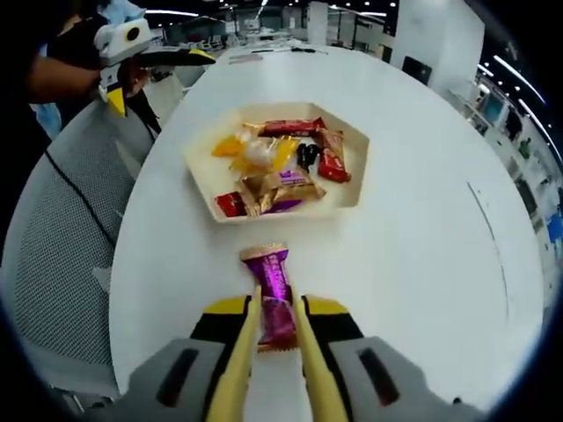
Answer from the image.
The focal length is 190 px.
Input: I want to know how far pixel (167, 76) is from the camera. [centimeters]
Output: 339.2 cm.
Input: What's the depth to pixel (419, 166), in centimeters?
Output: 21.8 cm.
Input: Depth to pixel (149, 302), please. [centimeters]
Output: 13.1 cm.
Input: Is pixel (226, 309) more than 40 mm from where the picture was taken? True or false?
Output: True.
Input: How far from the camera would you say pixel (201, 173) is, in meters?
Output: 0.200 m.
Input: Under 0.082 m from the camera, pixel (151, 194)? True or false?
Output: False.
